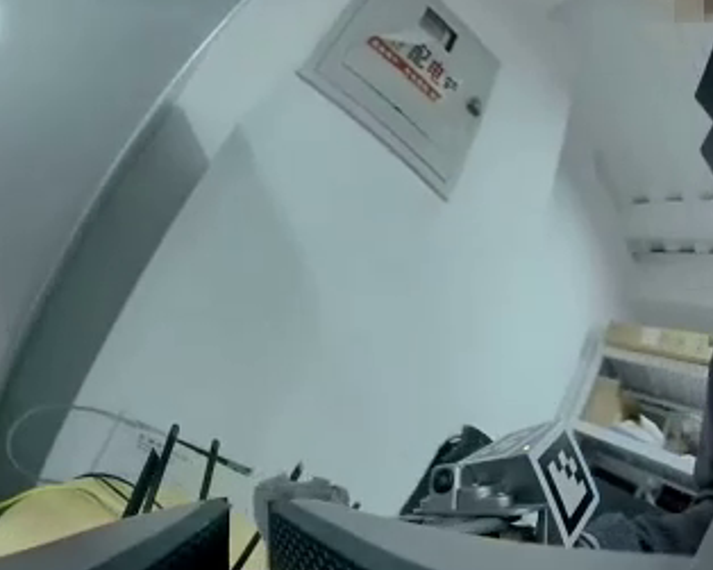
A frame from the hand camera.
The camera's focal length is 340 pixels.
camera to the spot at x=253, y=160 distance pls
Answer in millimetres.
654 mm
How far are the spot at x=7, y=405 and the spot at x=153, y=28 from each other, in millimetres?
852 mm
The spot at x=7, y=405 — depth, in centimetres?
50.2 cm
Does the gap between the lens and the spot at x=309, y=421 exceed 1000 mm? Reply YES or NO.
NO
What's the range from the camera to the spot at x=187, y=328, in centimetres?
58.5 cm
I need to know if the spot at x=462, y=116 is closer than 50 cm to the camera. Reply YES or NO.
NO
